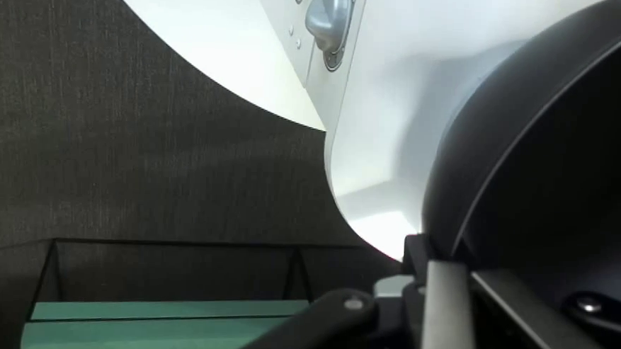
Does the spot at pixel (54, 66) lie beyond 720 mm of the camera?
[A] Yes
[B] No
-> A
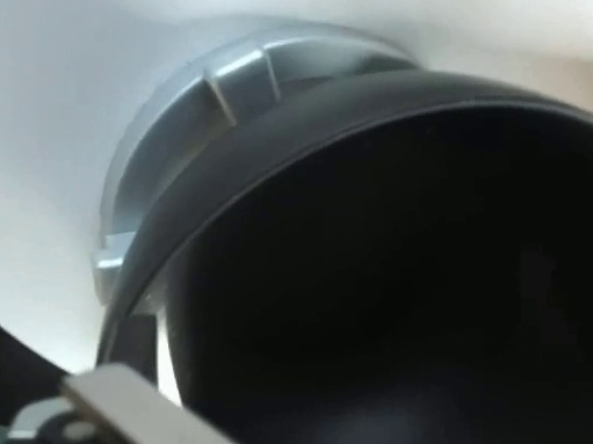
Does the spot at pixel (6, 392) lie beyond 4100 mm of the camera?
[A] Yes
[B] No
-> B
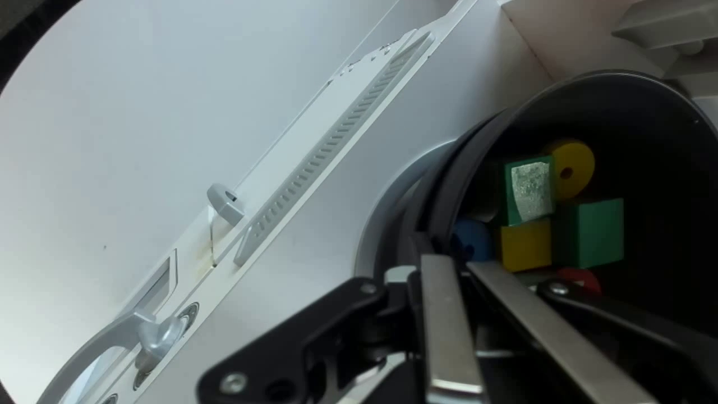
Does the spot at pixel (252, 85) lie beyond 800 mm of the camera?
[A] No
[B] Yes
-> A
